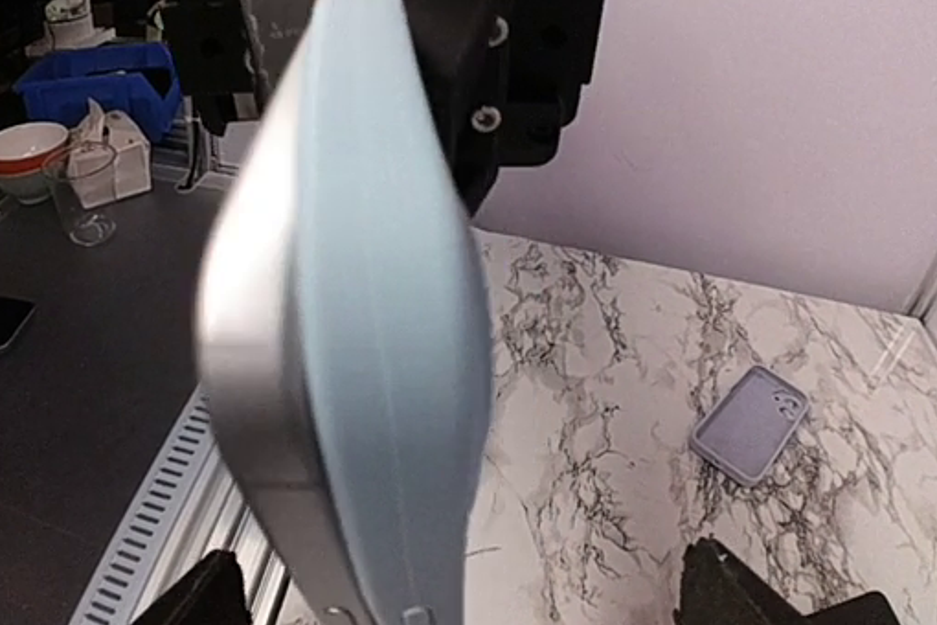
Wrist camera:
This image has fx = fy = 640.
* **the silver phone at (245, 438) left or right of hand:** Left
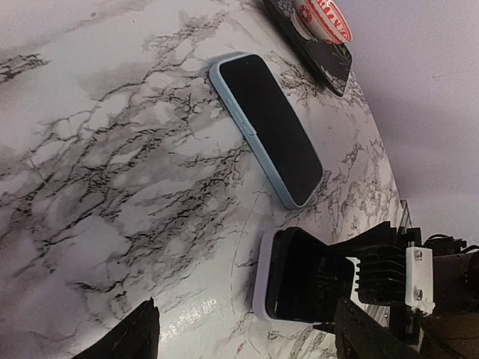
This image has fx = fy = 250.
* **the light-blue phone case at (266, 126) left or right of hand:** Right
